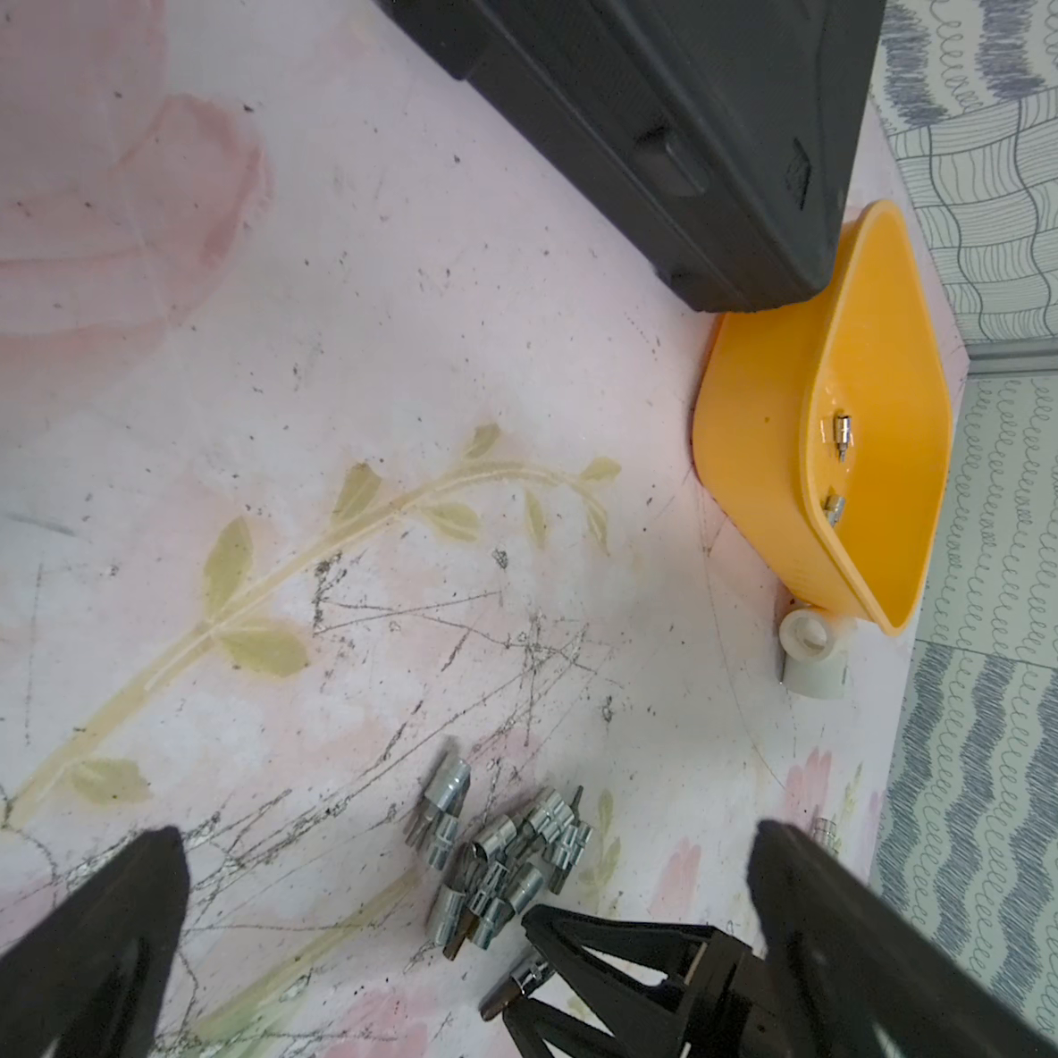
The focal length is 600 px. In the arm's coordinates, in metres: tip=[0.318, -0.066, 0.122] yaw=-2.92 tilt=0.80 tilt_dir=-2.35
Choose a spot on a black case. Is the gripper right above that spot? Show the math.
Black case: at (690, 105)
Spot straight below the gripper: (232, 689)
Gap right in the picture ≈ 0.120 m
Gap up in the picture ≈ 0.165 m
Picture right, in the arm's axes = (cos(yaw), sin(yaw)) = (cos(-2.92), sin(-2.92)) = (-0.976, -0.220)
Picture up, in the arm's axes = (-sin(yaw), cos(yaw)) = (0.220, -0.976)
Move = gap right * picture right + gap up * picture up = 0.120 * (-0.976, -0.220) + 0.165 * (0.220, -0.976) = (-0.081, -0.187) m
Target = tip + move = (0.318, -0.066) + (-0.081, -0.187) = (0.237, -0.253) m
Length of the move = sqrt((-0.081)^2 + (-0.187)^2) = 0.204 m
Lined up (within 0.02 m)? 0.204 >= 0.02, so no
